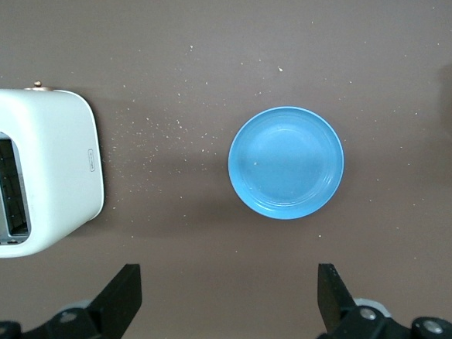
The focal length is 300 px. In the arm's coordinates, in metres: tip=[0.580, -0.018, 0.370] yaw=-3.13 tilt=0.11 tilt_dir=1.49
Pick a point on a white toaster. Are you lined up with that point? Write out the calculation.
White toaster: pixel (51, 184)
Where the gripper would land: (245, 150)
Error right in the picture ≈ -0.254 m
Error up in the picture ≈ -0.016 m
Picture right, in the arm's axes = (cos(yaw), sin(yaw)) = (cos(-3.13), sin(-3.13)) = (-1.000, -0.012)
Picture up, in the arm's axes = (-sin(yaw), cos(yaw)) = (0.012, -1.000)
Move = error right × picture right + error up × picture up = -0.254 × (-1.000, -0.012) + (-0.016) × (0.012, -1.000) = (0.254, 0.019) m
Goal = tip + move = (0.580, -0.018) + (0.254, 0.019) = (0.834, 0.001) m
Distance to move = √(0.254² + 0.019²) = 0.255 m
Lined up (within 0.02 m)? 0.255 ≥ 0.02, so no
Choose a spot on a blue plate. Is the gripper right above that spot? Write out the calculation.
Blue plate: pixel (285, 160)
Where the gripper would land: (245, 150)
Error right in the picture ≈ 0.070 m
Error up in the picture ≈ -0.020 m
Picture right, in the arm's axes = (cos(yaw), sin(yaw)) = (cos(-3.13), sin(-3.13)) = (-1.000, -0.012)
Picture up, in the arm's axes = (-sin(yaw), cos(yaw)) = (0.012, -1.000)
Move = error right × picture right + error up × picture up = 0.070 × (-1.000, -0.012) + (-0.020) × (0.012, -1.000) = (-0.070, 0.019) m
Goal = tip + move = (0.580, -0.018) + (-0.070, 0.019) = (0.510, 0.001) m
Distance to move = √((-0.070)² + 0.019²) = 0.073 m
Lined up (within 0.02 m)? 0.073 ≥ 0.02, so no
